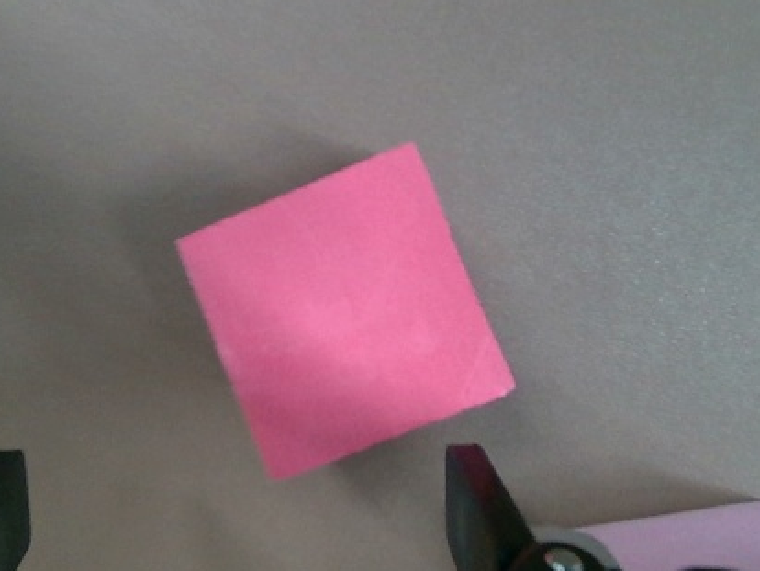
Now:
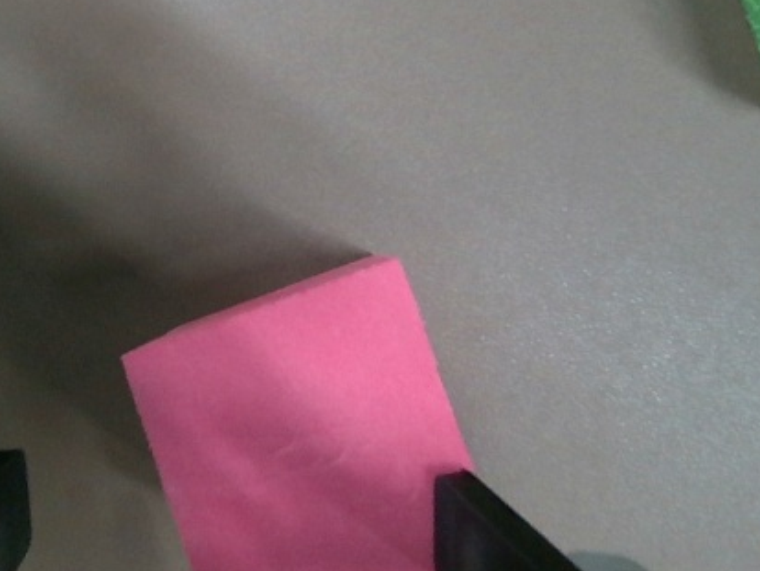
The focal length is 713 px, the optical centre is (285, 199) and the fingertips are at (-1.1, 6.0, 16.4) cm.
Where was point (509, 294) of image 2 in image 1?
[513, 152]
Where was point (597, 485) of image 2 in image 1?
[607, 315]
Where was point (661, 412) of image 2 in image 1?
[662, 245]
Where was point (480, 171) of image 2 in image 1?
[477, 42]
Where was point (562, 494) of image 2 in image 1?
[575, 327]
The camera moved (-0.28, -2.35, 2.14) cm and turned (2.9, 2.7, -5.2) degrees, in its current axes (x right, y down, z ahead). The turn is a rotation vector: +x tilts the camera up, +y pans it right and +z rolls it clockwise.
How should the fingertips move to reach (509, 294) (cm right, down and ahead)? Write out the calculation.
Match in image 1: (513, 152)
Lens distortion: small
Without the rotation = (513, 152) rotated by (-2.9, -2.7, 5.2) degrees = (478, 208)
Parallax in y = 208 - 294 = -86 px
Pixels from centre = 208 - 199 = 9 px
Depth = (focal length × move down - pixels from centre × move ahead) / parallax = (713 × (-2.35) - 9 × 2.14) / (-86) = (-1675.55 - 19.26) / (-86) = -1694.81 / (-86) = 19.7 cm
Right of the camera = (x - centre x) × depth / focal length = (509 - 285) × 19.7 / 713 = 6.2 cm
Down from the camera = (y - centre y) × depth / focal length = (294 - 199) × 19.7 / 713 = 2.6 cm
Offset = (right, down, depth) - fingertips = (6.2, 2.6, 19.7) - (-1.1, 6.0, 16.4) = (7.3, -3.4, 3.3) cm
If I closed now, would that point be between the fingertips? no
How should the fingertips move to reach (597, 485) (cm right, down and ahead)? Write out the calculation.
Match in image 1: (607, 315)
Lens distortion: small
Without the rotation = (607, 315) rotated by (-2.9, -2.7, 5.2) degrees = (557, 377)
Parallax in y = 377 - 485 = -108 px
Pixels from centre = 377 - 199 = 178 px
Depth = (focal length × move down - pixels from centre × move ahead) / parallax = (713 × (-2.35) - 178 × 2.14) / (-108) = (-1675.55 - 380.92) / (-108) = -2056.47 / (-108) = 19.0 cm
Right of the camera ≈ 8.5 cm
Down from the camera ≈ 7.8 cm
Offset = (right, down, depth) - fingertips = (8.5, 7.8, 19.0) - (-1.1, 6.0, 16.4) = (9.6, 1.8, 2.6) cm
If I closed now, would that point be between the fingertips? no
